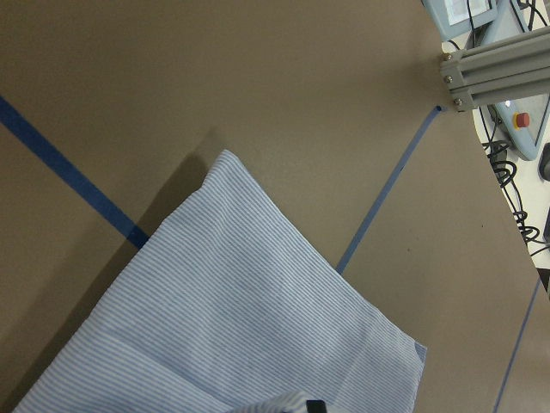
what is distance of pixel 297,307 to the camera
=> 0.327 m
So how far is pixel 314,18 from pixel 462,154?
=> 0.280 m
Can you tell how far pixel 462,154 is from the camera?
=> 0.513 m
What depth does the camera see pixel 499,259 at?
=> 0.582 m
Pixel 297,307 is how far from pixel 451,120?
=> 0.321 m
Say whether pixel 314,18 sits closer to the lens than pixel 489,387 does. Yes or no?
=> yes
